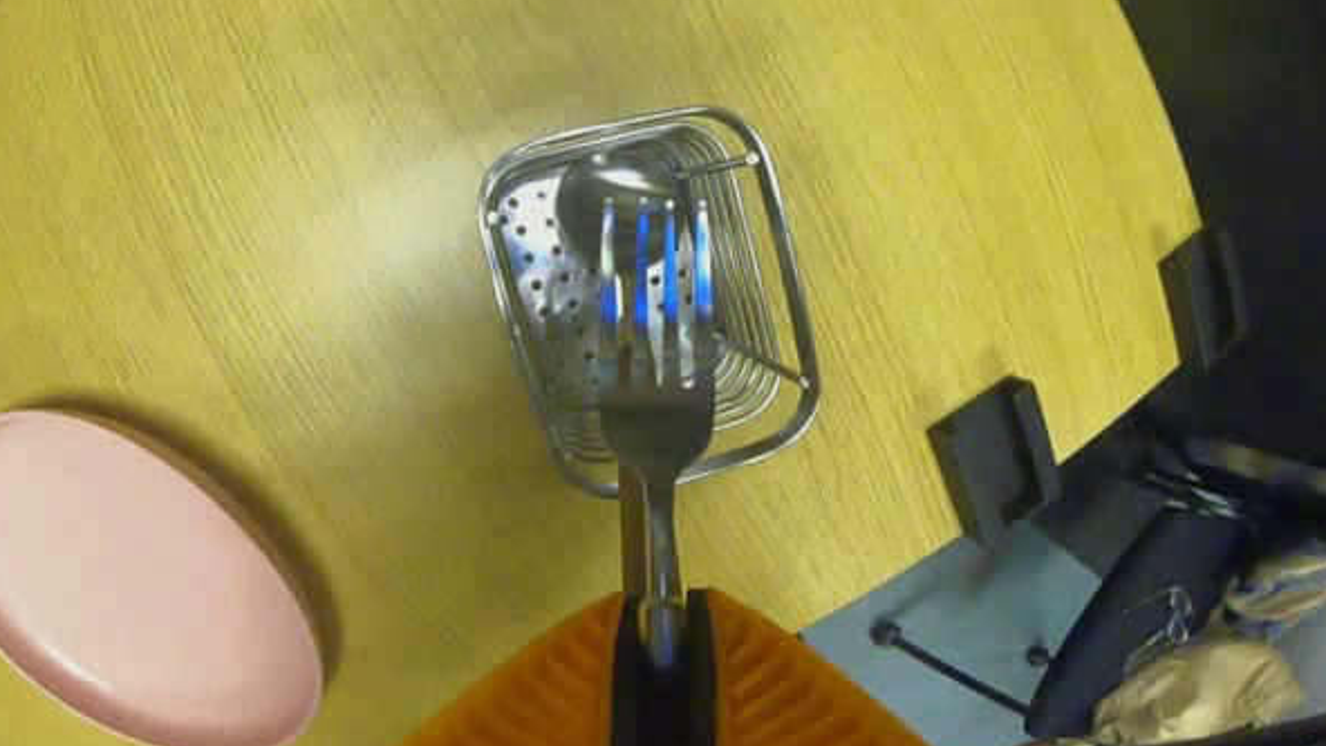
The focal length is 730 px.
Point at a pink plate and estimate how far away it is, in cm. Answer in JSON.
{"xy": [122, 585], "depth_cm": 23.4}
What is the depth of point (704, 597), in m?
0.138
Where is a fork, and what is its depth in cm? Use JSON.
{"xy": [639, 390], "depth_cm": 15.1}
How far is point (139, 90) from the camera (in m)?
0.227
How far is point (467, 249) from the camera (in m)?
0.269
